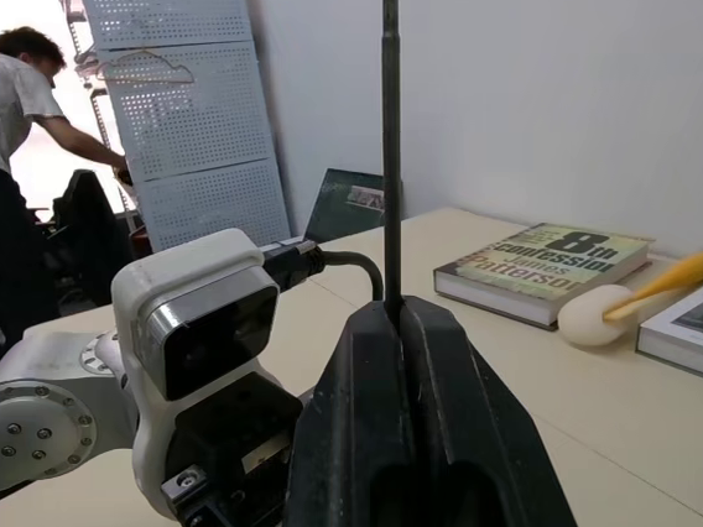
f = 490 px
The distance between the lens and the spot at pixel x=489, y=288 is 61 cm.
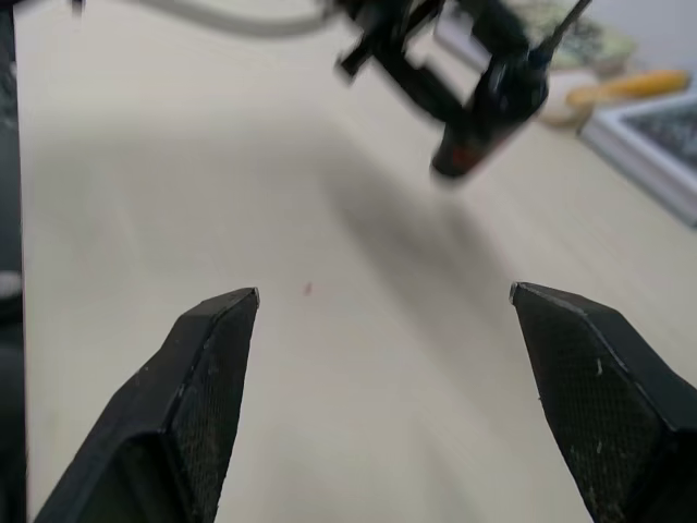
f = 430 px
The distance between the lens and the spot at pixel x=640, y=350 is 7 cm.
